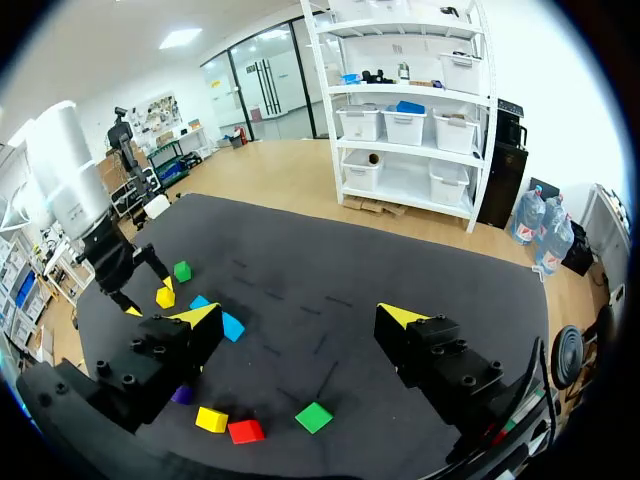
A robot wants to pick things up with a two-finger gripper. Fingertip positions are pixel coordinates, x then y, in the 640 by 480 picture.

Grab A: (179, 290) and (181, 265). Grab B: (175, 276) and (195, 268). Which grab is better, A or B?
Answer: B

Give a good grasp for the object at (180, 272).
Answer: [[175, 278], [194, 270]]

